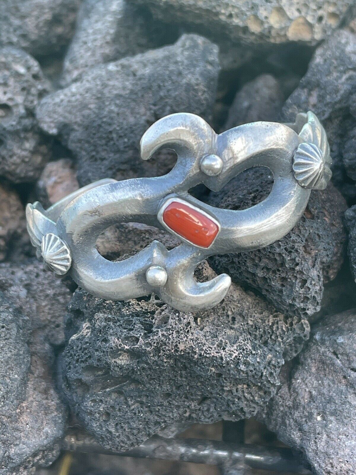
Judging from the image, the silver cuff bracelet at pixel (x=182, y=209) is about 61 millimeters long.
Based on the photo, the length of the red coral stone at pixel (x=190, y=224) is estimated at 11 millimeters.
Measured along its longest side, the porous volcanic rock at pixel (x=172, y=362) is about 54 millimeters.
